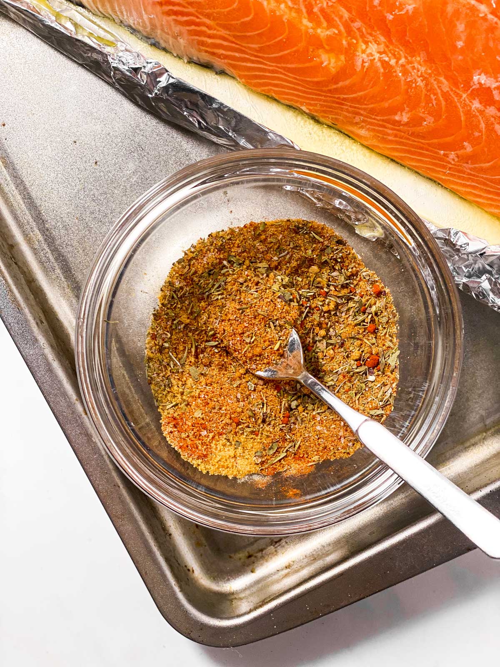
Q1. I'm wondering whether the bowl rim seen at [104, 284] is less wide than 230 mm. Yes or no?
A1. Yes.

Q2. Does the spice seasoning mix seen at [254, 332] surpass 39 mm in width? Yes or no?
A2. Yes.

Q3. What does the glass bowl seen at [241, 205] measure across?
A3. 116 mm.

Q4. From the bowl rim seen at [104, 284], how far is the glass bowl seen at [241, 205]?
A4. 49 mm.

